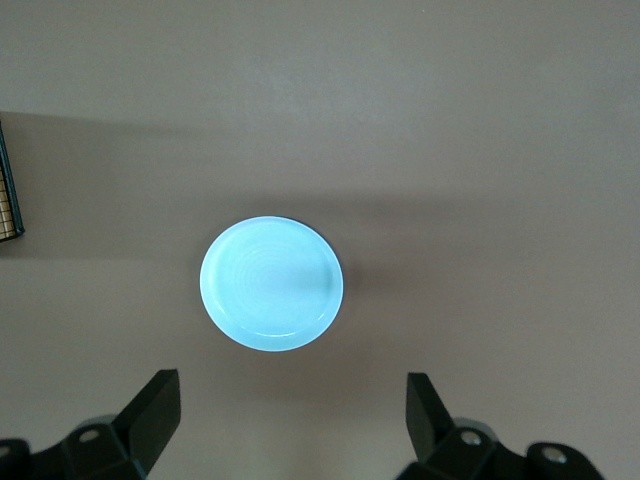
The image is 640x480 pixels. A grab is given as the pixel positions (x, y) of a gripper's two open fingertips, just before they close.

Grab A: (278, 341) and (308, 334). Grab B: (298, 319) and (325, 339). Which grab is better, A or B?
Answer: B

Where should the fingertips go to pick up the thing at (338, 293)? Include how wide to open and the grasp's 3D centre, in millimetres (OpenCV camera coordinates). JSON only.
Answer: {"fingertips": [[317, 303], [346, 313]], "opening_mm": 41, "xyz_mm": [13, 90, 521]}

